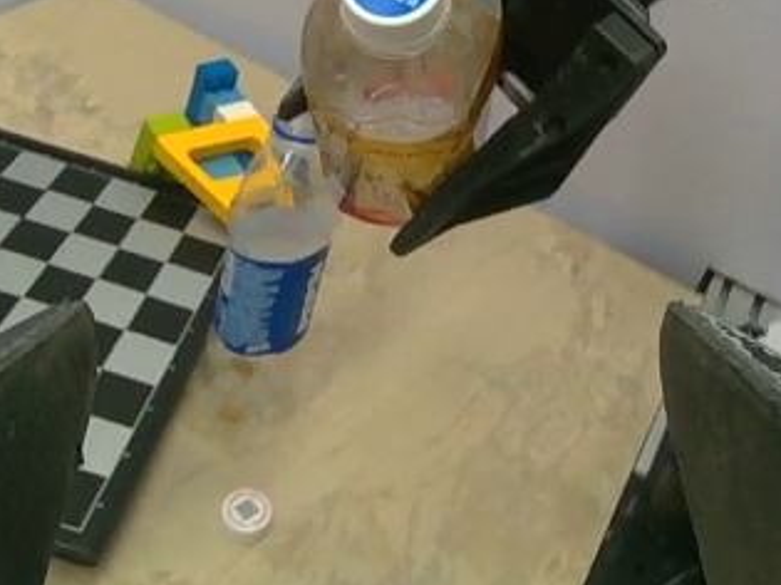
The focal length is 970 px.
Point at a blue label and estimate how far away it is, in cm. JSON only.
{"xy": [266, 296], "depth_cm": 55.1}
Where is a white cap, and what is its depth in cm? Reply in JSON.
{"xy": [249, 511], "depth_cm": 56.2}
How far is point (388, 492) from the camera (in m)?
0.606
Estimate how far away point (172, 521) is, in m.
0.552
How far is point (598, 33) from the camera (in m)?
0.329
